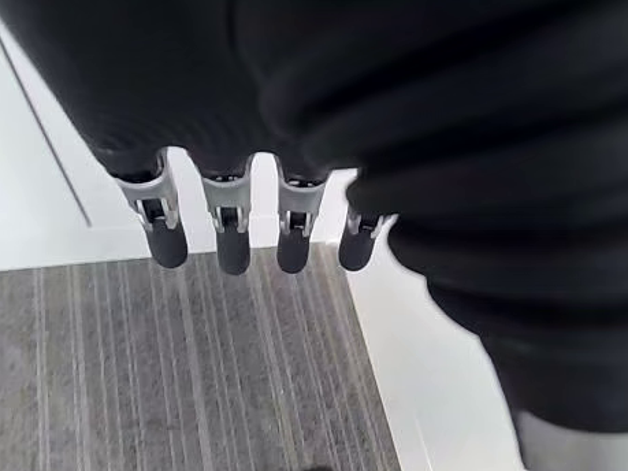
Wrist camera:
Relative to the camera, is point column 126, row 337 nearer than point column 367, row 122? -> no
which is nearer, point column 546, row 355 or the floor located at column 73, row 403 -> Point column 546, row 355 is nearer the lens.
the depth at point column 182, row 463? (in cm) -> That's 49.6 cm.
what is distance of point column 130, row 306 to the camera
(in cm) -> That's 56.2 cm.
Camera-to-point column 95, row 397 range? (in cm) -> The depth is 50.4 cm.
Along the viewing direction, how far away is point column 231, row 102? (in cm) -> I'd estimate 7.7 cm.
